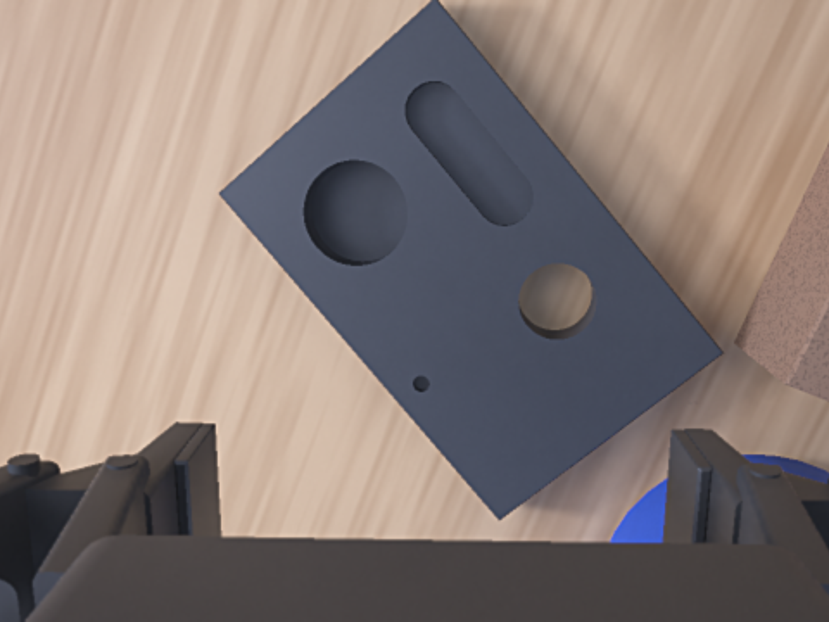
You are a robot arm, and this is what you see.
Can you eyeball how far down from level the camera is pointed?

78°

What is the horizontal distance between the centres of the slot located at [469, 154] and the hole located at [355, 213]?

1.4 inches

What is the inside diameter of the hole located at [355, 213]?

1.2 inches

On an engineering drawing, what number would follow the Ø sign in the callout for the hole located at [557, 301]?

0.9 inches

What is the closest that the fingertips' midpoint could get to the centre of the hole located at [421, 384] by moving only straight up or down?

0.5 inches

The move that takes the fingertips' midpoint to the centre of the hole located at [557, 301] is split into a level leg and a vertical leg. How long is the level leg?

1.3 inches

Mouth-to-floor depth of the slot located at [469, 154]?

0.2 inches

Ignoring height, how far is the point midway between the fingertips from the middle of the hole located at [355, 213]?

2.1 inches

